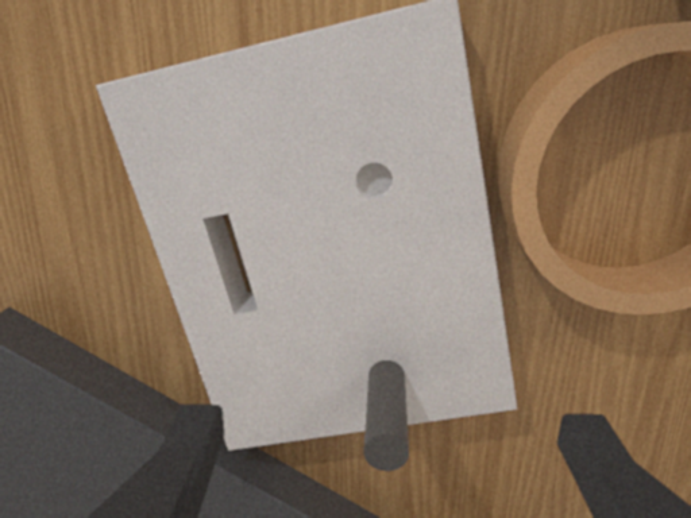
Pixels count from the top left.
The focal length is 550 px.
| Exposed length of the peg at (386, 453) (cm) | 4.3 |
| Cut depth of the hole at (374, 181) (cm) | 0.6 |
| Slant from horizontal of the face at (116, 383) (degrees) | 90 |
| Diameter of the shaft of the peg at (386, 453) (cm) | 1.4 |
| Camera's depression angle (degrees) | 69 |
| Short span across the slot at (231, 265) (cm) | 0.9 |
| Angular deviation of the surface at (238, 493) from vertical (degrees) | 90 |
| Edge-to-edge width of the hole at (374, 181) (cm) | 1.2 |
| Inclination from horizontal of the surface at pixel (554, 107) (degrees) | 0 |
